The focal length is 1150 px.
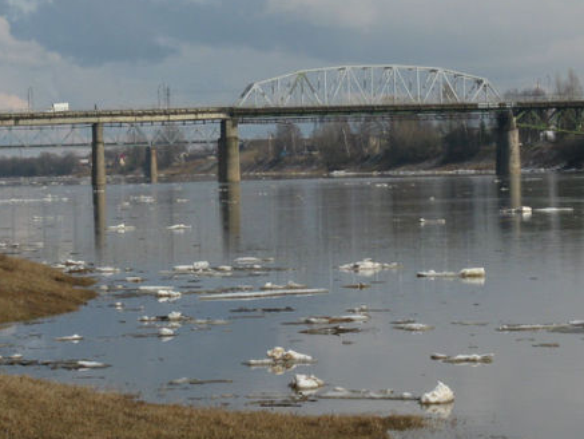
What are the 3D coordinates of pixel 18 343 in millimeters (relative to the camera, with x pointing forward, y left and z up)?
(31056, 7207, -3241)

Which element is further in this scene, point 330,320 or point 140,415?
point 330,320

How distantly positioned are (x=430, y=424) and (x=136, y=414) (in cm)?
512

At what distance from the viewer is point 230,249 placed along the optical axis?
65.0 m

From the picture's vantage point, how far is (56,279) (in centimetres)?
4595

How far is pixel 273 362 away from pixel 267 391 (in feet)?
11.1

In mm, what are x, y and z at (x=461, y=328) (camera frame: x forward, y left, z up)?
(31504, -4668, -2992)

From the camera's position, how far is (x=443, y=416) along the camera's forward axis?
21.0 metres

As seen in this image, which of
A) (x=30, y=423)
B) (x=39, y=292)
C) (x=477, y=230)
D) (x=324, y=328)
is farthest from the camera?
(x=477, y=230)

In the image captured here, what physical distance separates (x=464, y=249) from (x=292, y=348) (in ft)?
99.7

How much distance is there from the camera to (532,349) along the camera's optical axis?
90.4 feet

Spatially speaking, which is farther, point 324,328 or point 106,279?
point 106,279

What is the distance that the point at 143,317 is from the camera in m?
36.1

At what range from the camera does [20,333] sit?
108ft

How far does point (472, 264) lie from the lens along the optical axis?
1979 inches

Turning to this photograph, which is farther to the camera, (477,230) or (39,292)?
(477,230)

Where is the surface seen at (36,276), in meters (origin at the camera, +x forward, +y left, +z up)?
(44.90, 9.76, -2.15)

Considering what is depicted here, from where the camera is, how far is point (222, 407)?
2169 cm

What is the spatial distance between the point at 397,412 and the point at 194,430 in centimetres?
476

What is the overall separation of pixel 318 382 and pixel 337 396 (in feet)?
3.89

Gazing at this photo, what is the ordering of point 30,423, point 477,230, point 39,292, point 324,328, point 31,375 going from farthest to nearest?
point 477,230, point 39,292, point 324,328, point 31,375, point 30,423

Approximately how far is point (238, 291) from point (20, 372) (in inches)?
706

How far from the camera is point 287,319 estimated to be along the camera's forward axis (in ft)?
114
